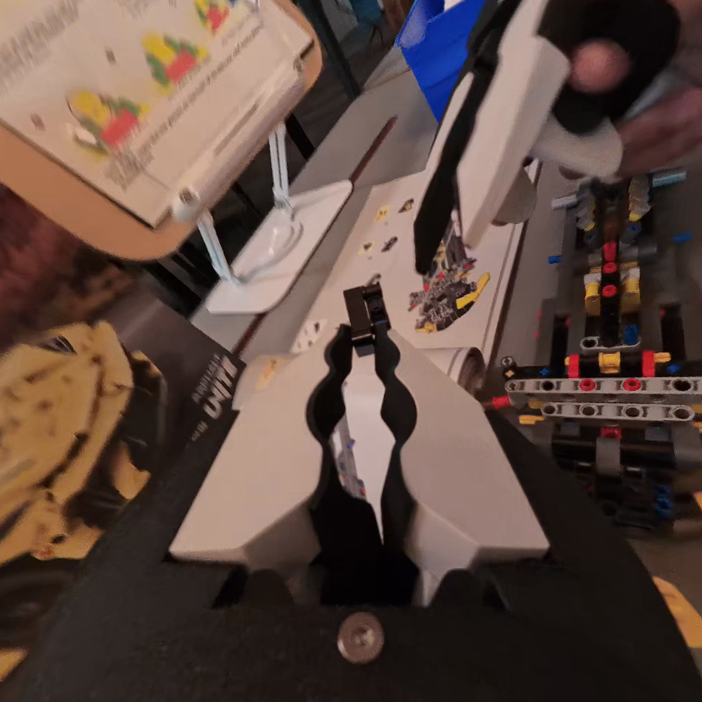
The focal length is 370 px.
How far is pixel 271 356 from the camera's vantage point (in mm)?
315

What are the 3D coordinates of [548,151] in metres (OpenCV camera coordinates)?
(0.073, -0.072, 0.139)

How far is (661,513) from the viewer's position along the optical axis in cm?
12.4

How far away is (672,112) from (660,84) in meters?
0.017

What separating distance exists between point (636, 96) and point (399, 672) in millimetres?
200

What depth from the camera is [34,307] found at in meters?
0.254

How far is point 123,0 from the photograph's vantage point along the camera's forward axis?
0.357 metres

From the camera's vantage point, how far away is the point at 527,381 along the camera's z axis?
7.00 inches

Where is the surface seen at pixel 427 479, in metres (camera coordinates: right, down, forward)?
(0.016, 0.027, 0.075)

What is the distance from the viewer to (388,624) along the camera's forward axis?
4.8 centimetres

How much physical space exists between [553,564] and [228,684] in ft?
0.168

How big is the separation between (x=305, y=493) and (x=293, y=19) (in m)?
0.531

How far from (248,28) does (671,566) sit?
1.758ft

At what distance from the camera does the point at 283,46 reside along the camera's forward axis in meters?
0.419

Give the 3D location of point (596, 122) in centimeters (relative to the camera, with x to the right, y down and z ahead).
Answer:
(9.4, -8.6, 14.6)

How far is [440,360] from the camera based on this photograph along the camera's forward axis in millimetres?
211

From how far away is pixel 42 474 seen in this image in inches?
9.48
